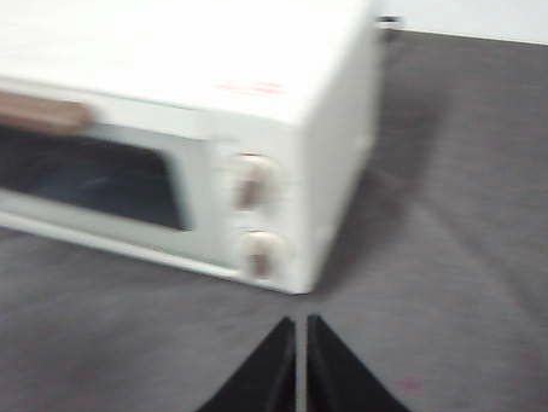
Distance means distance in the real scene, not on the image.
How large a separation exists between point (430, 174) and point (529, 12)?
30.0cm

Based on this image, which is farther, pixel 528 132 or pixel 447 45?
pixel 447 45

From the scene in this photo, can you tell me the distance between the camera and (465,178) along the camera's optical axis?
55.5 centimetres

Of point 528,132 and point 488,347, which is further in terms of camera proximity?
point 528,132

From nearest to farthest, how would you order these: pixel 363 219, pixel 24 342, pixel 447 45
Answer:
pixel 24 342 < pixel 363 219 < pixel 447 45

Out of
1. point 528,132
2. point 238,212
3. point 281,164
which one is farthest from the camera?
point 528,132

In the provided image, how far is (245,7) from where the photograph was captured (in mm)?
415

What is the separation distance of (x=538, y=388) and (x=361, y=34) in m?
0.293

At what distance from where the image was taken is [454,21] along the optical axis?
733 mm

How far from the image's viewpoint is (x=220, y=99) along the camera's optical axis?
33.5 centimetres

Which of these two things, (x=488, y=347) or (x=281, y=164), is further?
(x=488, y=347)

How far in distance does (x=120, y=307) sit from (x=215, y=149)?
201 millimetres

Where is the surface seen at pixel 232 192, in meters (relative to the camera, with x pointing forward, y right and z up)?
(0.379, -0.029, 0.009)

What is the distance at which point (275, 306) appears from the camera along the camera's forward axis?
0.468 meters

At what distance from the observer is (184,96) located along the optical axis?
0.340 m

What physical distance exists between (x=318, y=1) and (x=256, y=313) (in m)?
0.257

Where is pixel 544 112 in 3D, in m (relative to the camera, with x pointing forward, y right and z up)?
(0.616, 0.312, 0.107)

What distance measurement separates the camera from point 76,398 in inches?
16.73

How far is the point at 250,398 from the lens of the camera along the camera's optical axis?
3.39 inches

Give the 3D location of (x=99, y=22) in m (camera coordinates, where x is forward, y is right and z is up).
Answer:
(0.416, -0.130, 0.138)

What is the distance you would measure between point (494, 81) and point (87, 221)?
0.501 metres

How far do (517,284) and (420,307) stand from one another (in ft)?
0.287

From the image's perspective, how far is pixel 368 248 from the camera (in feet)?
1.649
